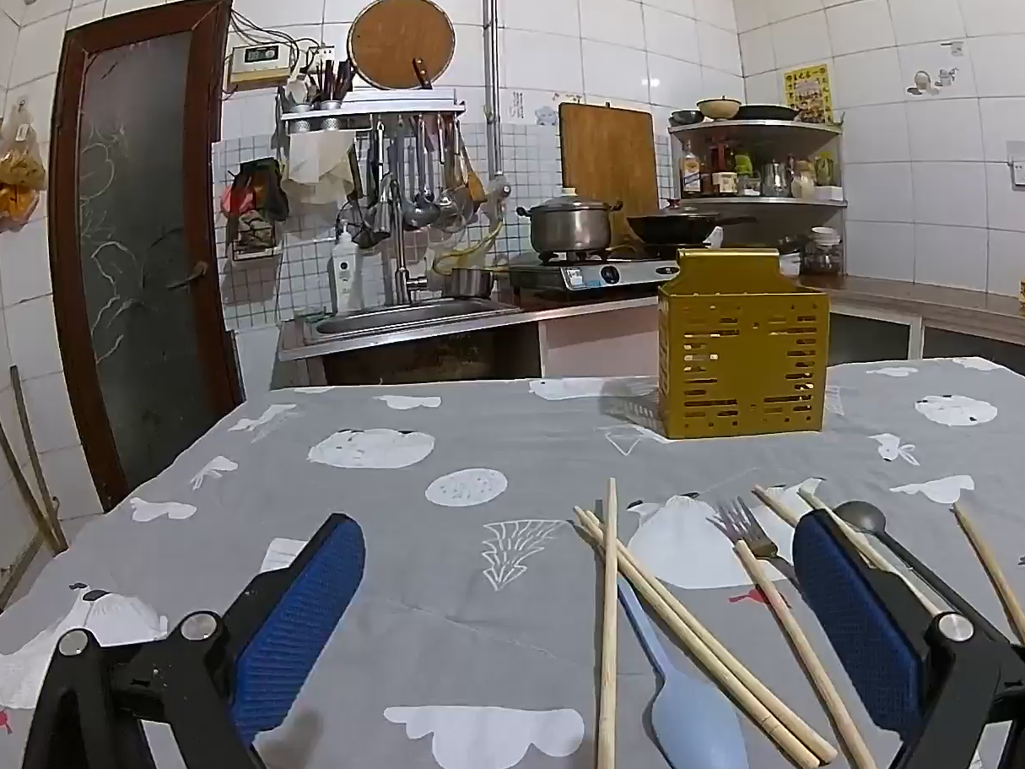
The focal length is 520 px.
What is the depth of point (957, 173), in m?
1.463
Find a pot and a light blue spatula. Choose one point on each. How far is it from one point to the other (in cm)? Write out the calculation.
Pot: pixel (568, 228), depth ≈ 148.1 cm
Light blue spatula: pixel (686, 705), depth ≈ 17.0 cm
Gap in the image plane ≈ 55.2 cm
Depth gap = 148.1 − 17.0 = 131.1 cm
Total distance = √(gap in the image plane² + depth gap²) = √(55.2² + 131.1²) = 142.2 cm
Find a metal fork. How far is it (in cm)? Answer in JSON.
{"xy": [745, 523], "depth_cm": 31.4}
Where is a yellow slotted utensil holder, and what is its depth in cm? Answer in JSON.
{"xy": [742, 363], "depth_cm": 44.6}
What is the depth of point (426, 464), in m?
0.422
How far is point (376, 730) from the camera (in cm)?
16.4
